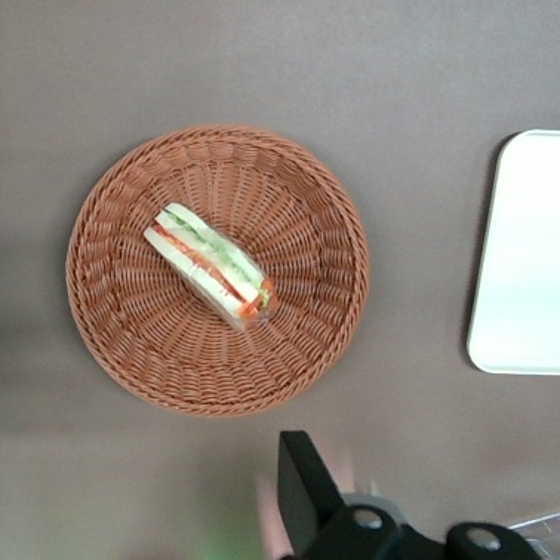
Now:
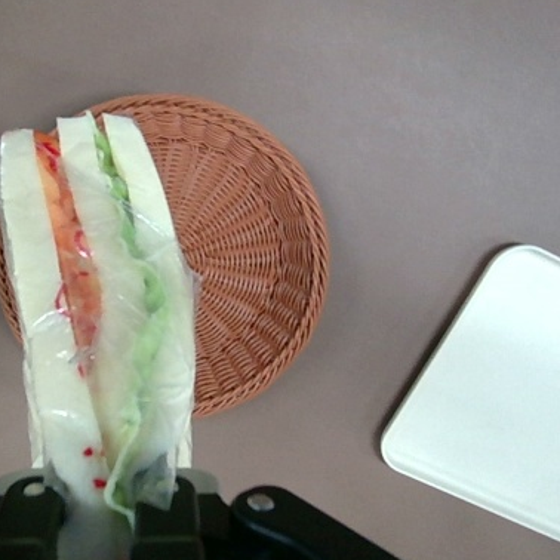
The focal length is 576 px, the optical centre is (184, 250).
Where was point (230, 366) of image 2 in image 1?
[310, 338]
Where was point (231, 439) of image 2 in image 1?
[336, 401]
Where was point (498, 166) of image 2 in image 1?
[470, 75]
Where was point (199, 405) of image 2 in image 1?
[297, 381]
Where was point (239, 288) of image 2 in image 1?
[290, 269]
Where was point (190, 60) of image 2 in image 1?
[172, 96]
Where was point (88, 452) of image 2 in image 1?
moved
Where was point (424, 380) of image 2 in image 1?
[484, 283]
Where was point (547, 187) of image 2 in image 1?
[521, 75]
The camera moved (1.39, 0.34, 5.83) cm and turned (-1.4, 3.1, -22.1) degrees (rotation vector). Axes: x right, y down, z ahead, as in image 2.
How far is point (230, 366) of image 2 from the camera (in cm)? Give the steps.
In image 1: (310, 338)
Lens distortion: small
Corrected for the turn = (310, 338) rotated by (1.4, -3.1, 22.1) degrees = (239, 358)
Shift in x = 239 - 230 = 9 px, too small to triangulate
Depth: about 54.8 cm
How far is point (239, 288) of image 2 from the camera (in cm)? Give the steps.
In image 1: (290, 269)
Lens distortion: small
Corrected for the turn = (290, 269) rotated by (1.4, -3.1, 22.1) degrees = (247, 287)
Shift in x = 247 - 239 = 8 px, too small to triangulate
Depth: about 54.7 cm
